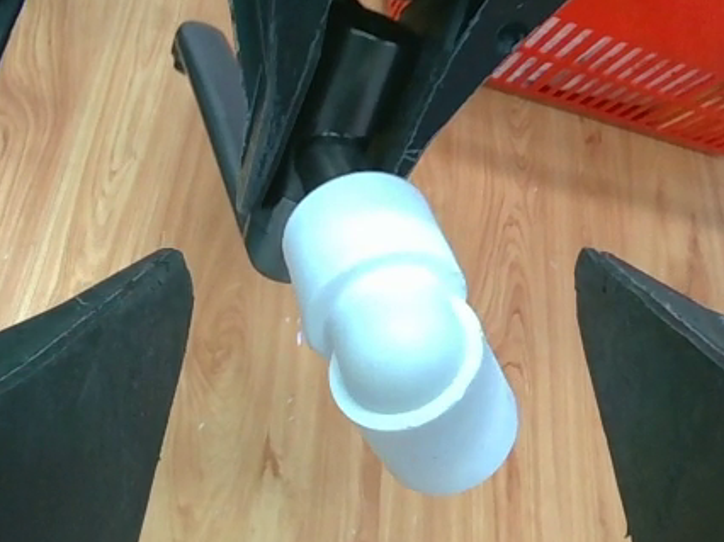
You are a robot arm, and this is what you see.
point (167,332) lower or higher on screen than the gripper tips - Lower.
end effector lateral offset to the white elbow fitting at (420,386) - 0.01m to the right.
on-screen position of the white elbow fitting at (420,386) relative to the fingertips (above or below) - Below.
